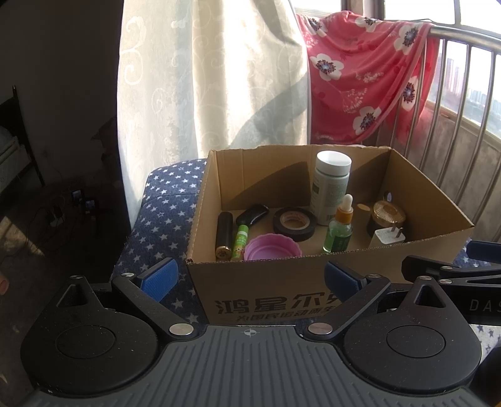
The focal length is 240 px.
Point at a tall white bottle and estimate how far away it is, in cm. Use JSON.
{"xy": [331, 187], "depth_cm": 30.3}
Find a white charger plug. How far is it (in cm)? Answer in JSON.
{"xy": [388, 238], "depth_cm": 25.7}
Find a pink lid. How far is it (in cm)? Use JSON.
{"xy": [271, 249], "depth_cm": 30.3}
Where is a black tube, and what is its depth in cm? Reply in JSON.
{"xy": [224, 231], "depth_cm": 31.3}
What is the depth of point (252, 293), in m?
0.18
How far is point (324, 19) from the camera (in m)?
1.09
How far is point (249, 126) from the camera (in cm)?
96.3
